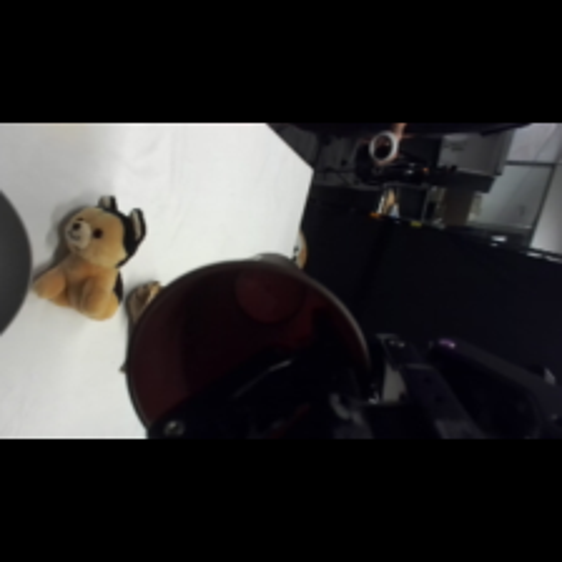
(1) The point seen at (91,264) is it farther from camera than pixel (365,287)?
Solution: nope
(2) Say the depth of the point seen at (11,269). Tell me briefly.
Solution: It's about 25 centimeters away.
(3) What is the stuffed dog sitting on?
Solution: A white surface
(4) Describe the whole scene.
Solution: A tan and black stuffed dog sits on a white surface near a large round container with a dark reddish inside. Black gripper parts reach in from the lower right, and part of a dark round object shows at the left edge. The background on the right is dark and cluttered, with a pale area in the upper corner.
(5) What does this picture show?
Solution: It shows a robot gripper's view of a white tabletop with a plush dog and a large round container with a dark red interior.
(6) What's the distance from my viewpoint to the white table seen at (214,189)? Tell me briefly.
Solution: Around 51 centimeters.
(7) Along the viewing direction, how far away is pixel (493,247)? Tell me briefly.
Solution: I'd estimate 188 centimeters.
